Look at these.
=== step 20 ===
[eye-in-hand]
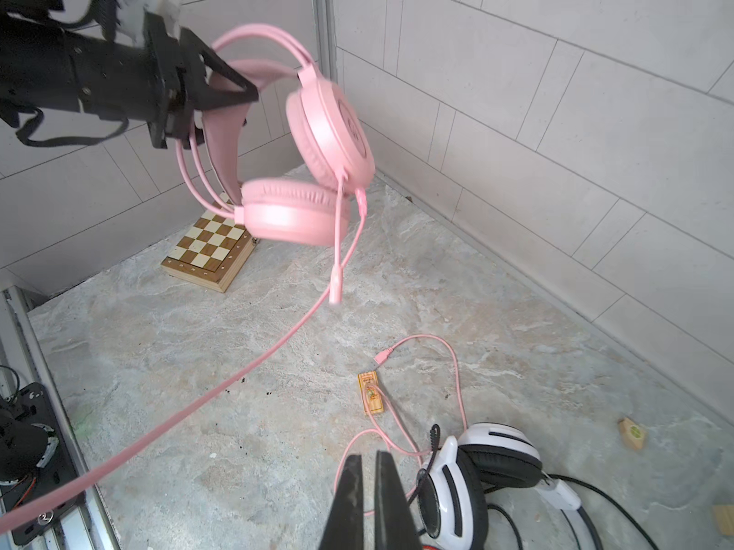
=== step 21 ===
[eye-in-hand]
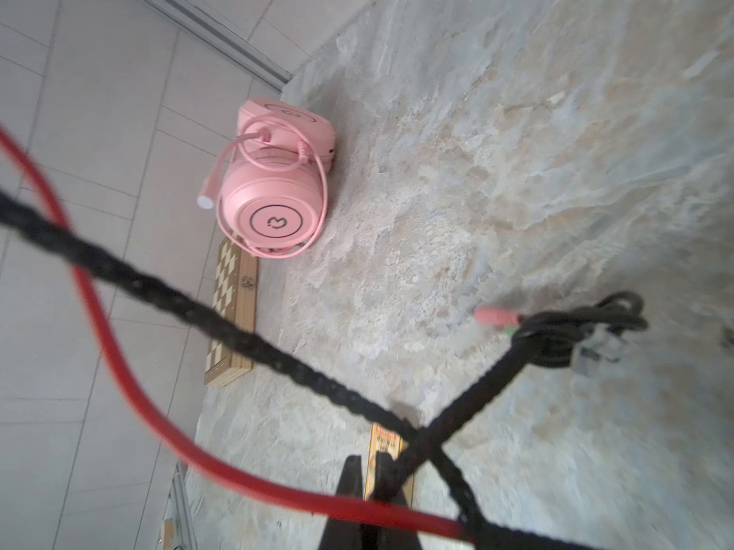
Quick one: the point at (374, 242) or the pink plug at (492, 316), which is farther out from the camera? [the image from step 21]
the point at (374, 242)

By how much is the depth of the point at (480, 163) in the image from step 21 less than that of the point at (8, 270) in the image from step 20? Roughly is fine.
0.35 m

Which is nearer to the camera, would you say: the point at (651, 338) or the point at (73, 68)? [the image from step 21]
the point at (651, 338)

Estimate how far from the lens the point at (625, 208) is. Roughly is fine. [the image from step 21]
0.13 m

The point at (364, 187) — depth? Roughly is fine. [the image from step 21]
0.30 m

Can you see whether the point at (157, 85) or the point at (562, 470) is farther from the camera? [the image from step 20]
the point at (562, 470)

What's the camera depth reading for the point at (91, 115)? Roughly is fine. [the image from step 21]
0.49 m

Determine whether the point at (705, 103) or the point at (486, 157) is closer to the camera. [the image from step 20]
the point at (705, 103)

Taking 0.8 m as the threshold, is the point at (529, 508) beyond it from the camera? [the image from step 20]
nope

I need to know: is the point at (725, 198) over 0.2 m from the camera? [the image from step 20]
yep

